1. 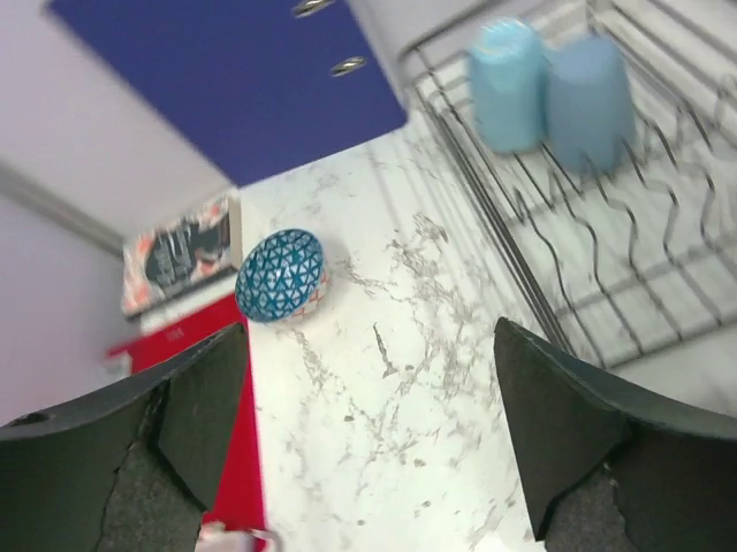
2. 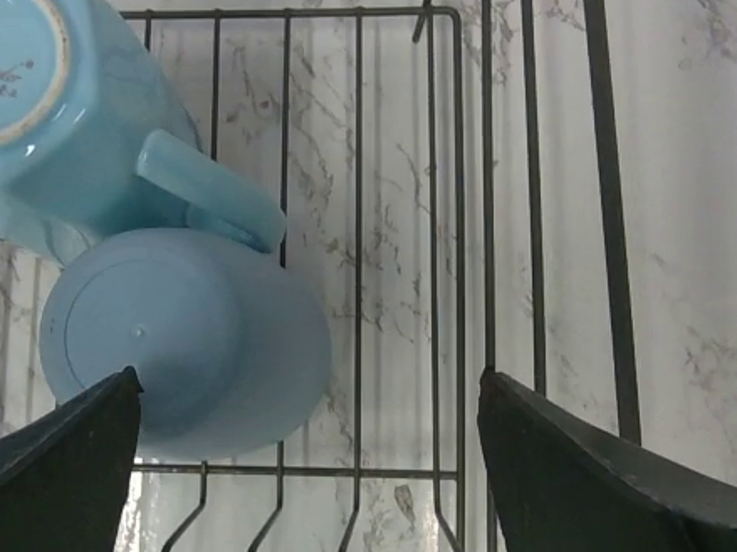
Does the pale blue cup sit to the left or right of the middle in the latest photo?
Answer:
left
